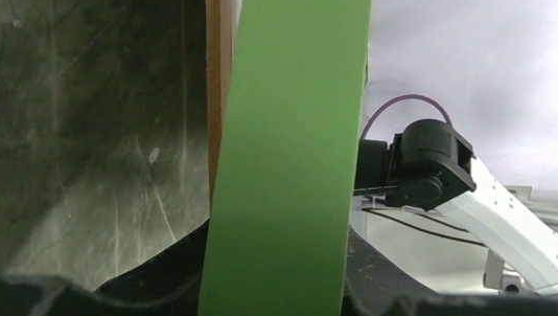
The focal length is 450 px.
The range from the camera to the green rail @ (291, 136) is 7cm.
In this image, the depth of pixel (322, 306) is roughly 7cm.
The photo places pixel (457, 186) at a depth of 44cm.
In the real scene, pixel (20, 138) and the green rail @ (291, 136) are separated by 10cm, point to point.
